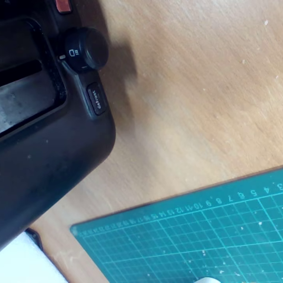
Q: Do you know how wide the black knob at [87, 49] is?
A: 3.7 cm
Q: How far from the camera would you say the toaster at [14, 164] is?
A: 19.5 cm
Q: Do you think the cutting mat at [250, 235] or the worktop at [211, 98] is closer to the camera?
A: the worktop
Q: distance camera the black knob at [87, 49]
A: 23.1 cm
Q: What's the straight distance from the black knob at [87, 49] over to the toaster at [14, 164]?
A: 10.4 cm
